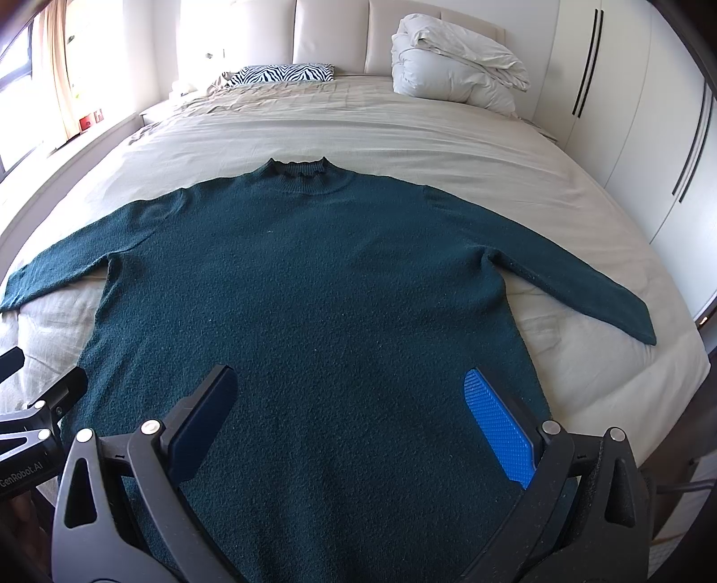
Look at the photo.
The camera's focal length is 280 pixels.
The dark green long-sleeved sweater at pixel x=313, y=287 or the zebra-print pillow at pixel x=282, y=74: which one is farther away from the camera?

the zebra-print pillow

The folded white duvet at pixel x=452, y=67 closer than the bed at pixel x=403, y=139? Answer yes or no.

no

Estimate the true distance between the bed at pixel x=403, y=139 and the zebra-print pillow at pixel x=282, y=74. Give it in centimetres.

about 112.8 cm

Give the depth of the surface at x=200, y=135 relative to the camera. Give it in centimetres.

about 61.5 cm

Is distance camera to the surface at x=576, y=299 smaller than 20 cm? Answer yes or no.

no

